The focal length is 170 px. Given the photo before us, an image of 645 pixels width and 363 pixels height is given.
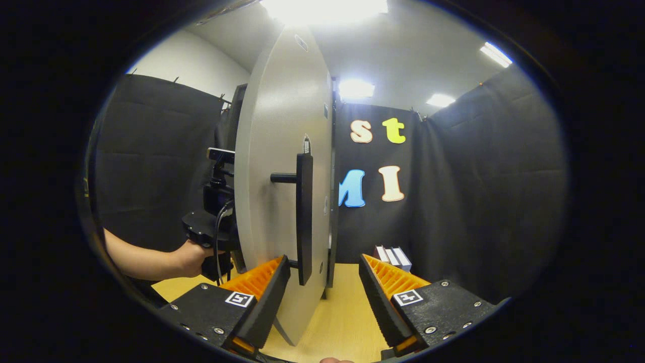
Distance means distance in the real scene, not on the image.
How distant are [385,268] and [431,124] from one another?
141.2 centimetres

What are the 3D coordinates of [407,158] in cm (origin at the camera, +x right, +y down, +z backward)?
(66.9, -24.3, -113.0)

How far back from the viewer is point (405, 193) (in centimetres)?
105.2

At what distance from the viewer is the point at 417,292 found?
0.061 m

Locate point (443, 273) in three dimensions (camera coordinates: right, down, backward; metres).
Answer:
(0.730, 0.603, -0.620)

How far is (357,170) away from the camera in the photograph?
1.144 metres

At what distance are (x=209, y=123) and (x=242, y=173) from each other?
3.766 feet

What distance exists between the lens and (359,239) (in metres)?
0.979

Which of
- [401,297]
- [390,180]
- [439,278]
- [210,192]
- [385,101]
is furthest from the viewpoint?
[385,101]

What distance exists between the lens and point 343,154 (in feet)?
3.941

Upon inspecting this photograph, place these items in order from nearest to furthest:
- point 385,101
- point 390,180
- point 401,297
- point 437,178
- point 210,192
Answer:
point 401,297 → point 210,192 → point 437,178 → point 390,180 → point 385,101

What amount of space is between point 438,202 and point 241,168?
1.106 meters

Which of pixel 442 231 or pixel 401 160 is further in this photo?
pixel 401 160

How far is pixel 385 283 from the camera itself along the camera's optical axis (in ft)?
0.289

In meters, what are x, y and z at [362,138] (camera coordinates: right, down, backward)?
(0.315, -0.425, -1.228)

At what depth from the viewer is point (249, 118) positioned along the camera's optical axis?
0.112 m

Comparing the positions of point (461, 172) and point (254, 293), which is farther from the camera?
point (461, 172)

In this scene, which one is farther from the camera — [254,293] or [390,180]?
[390,180]

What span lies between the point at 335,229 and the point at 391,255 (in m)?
0.264

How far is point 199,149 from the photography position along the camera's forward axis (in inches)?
31.26

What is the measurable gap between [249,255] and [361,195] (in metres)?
1.014

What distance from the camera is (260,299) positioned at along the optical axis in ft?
0.228

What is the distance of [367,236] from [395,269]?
0.966 m
